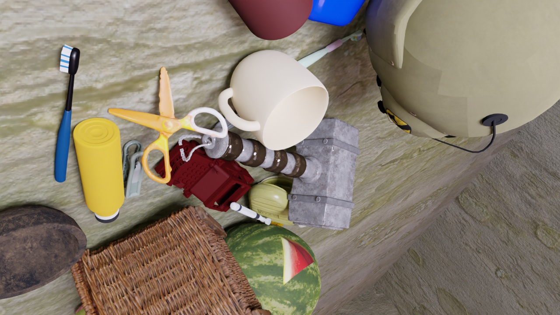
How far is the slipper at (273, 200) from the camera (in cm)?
74.2
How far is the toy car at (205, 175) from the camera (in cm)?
57.8
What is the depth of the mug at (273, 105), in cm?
47.8
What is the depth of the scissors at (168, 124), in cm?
43.2
